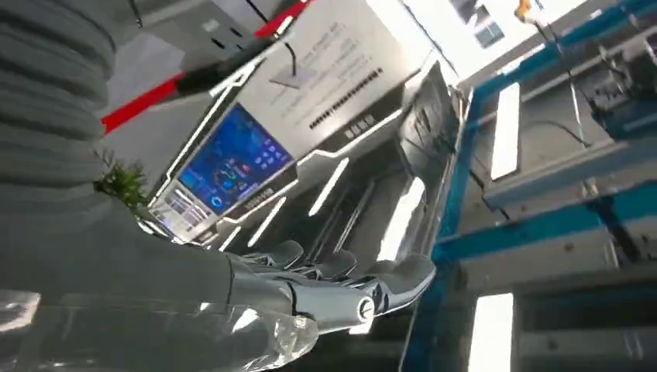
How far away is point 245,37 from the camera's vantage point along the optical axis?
1.079 meters

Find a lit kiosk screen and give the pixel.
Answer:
[232, 167]
